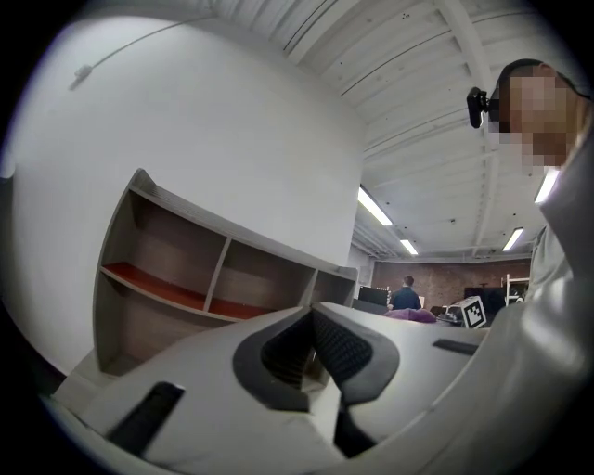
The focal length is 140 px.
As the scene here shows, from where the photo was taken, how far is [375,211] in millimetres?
2127

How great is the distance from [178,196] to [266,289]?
0.457 meters

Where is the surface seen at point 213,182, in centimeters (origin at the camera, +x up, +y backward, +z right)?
(19.5, -44.0, -31.2)

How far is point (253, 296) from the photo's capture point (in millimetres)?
492

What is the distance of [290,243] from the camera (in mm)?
608

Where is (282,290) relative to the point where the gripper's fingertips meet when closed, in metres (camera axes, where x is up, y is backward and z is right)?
(-0.174, -0.447, -0.083)

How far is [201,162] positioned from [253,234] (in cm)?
33.1

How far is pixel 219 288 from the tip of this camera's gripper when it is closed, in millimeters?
446

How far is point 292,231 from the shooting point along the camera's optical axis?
61.9 centimetres

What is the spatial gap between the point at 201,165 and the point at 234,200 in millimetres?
181

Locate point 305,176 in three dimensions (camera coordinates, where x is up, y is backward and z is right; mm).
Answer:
(304, -681, 27)

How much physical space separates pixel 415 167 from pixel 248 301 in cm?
243.2

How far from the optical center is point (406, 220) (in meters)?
2.811

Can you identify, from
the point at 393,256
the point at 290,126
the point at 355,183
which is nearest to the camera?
the point at 290,126

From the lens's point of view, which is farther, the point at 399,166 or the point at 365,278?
the point at 365,278

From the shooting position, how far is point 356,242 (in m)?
4.844

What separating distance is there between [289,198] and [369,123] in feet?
5.009

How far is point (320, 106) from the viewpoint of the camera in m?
0.803

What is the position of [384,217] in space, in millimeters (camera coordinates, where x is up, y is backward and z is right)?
(327, -2225, 1468)

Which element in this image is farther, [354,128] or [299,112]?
[354,128]

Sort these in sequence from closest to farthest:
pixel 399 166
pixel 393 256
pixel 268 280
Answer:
pixel 268 280 < pixel 399 166 < pixel 393 256

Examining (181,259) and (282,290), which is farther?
(282,290)

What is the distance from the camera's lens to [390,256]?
17.909 ft

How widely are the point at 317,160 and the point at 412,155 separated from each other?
5.355 feet

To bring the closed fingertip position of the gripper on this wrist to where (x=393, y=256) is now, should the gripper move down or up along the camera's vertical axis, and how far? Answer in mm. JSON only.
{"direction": "down", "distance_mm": 826}

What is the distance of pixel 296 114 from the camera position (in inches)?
26.35

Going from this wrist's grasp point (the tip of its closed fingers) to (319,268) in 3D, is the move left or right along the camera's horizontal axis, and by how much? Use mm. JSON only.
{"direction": "right", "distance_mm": 61}
